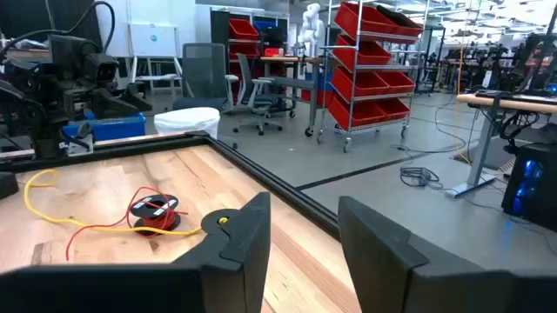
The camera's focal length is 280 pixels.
Depth to point (163,117), please. The distance between the lens and point (163,117) is 1.79 meters.
Depth to point (342,67), please. The distance between the lens and point (342,67) is 3.11 meters.
Depth to point (322,120), please. The distance between the lens and point (322,120) is 3.54 meters.
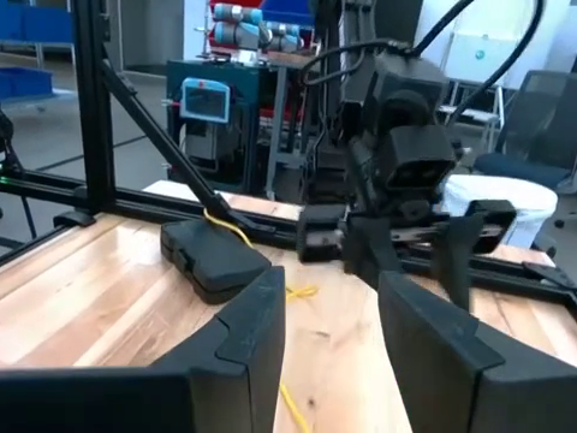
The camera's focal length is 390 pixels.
Depth to point (210,55), please. The distance between the lens and point (210,55) is 2.40 meters.
Depth to point (58,236), please. The distance between the lens and point (58,236) is 0.56 meters.
Depth to point (235,105), please. The distance between the lens and point (235,105) is 2.42 meters.
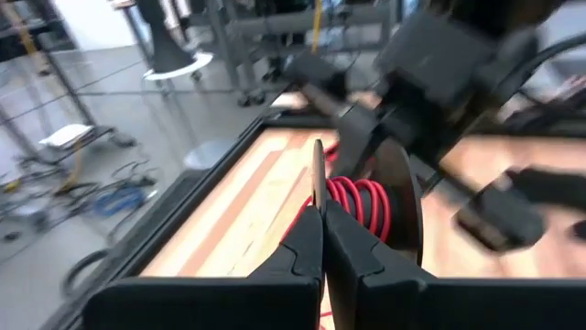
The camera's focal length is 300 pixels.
Depth to point (89,201), please. The distance between the lens and point (89,201) is 1.92 meters.
Depth to point (251,197), please. The distance between the lens and point (251,197) is 0.49 meters.
Depth to point (95,160), please. The distance between the lens and point (95,160) is 2.37 meters.
